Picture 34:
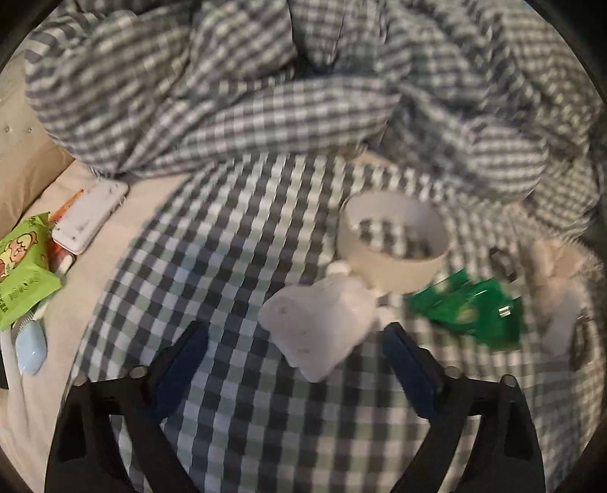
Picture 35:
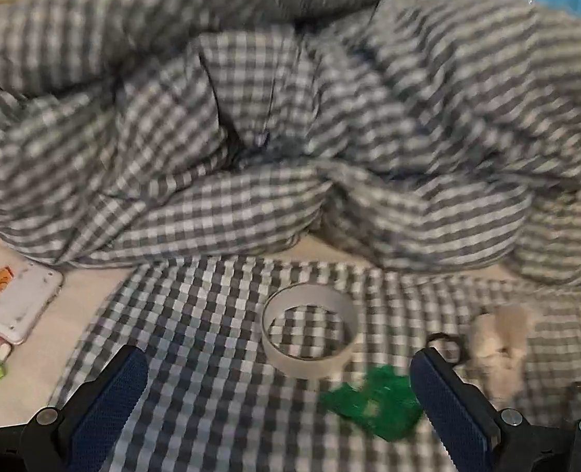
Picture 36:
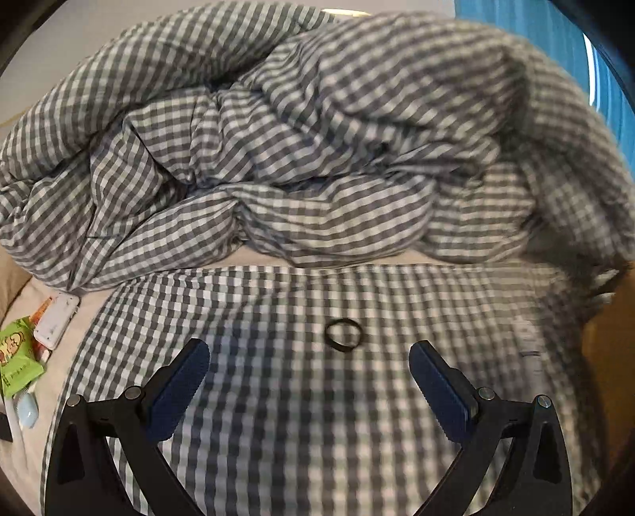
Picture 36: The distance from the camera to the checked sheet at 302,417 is 0.18m.
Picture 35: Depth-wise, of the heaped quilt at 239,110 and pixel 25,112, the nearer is pixel 25,112.
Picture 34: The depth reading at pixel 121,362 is 0.11m.
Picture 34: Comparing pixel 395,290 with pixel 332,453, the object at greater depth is pixel 395,290.
